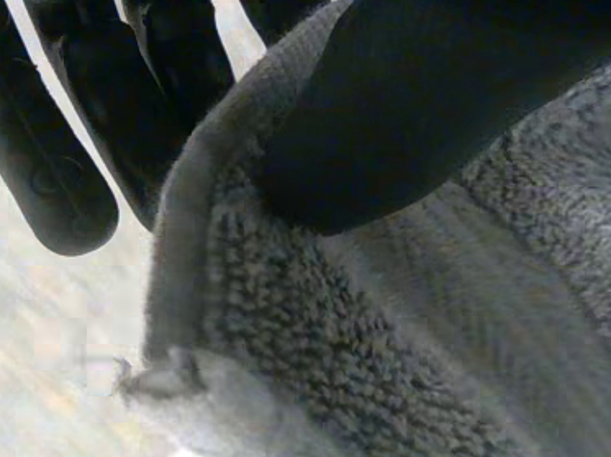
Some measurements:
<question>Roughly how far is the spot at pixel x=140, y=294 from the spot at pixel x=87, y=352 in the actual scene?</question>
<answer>8.3 centimetres.</answer>
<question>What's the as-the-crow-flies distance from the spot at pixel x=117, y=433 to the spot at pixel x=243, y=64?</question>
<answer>43.0 centimetres.</answer>
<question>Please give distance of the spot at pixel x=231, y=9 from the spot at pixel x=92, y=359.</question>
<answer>41.1 centimetres.</answer>
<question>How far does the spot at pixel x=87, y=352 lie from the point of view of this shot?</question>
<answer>66.1 centimetres.</answer>
